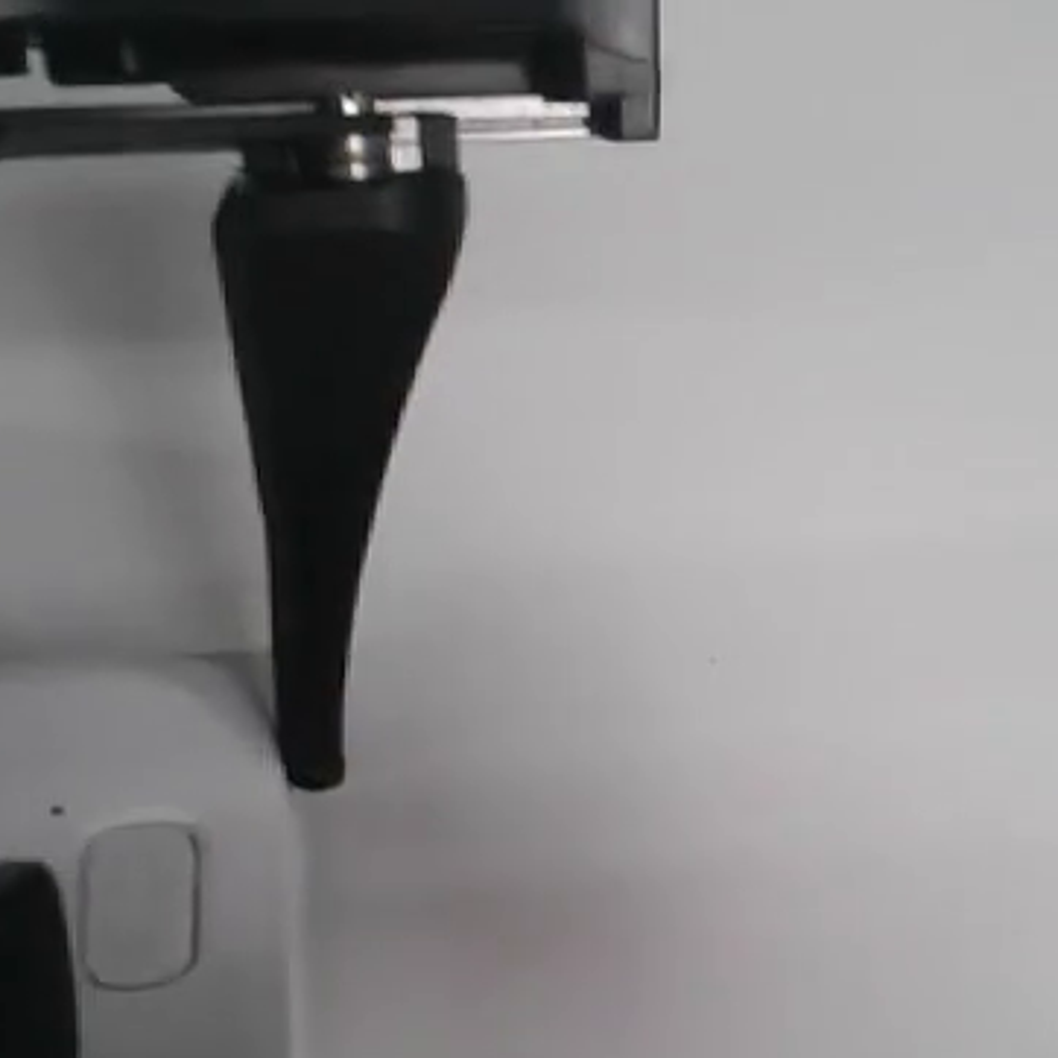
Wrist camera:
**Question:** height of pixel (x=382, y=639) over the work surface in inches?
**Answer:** 0.0 in

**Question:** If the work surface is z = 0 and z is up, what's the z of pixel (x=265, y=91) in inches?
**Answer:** 3.3 in

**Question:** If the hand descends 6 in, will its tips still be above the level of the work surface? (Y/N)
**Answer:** N

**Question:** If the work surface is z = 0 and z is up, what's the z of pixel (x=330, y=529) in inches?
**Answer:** 2.1 in

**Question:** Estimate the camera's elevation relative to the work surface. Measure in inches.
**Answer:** 7.6 in

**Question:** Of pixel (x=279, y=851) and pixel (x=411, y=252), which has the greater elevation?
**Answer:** Pixel (x=411, y=252)

